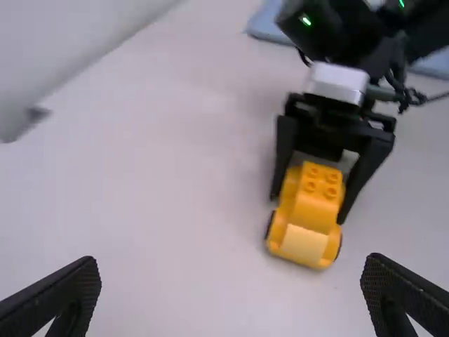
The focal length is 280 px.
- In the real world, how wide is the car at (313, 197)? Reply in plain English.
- The true width of the car at (313, 197) is 0.049 metres.
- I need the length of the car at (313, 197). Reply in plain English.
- At its longest, the car at (313, 197) measures roughly 0.089 metres.
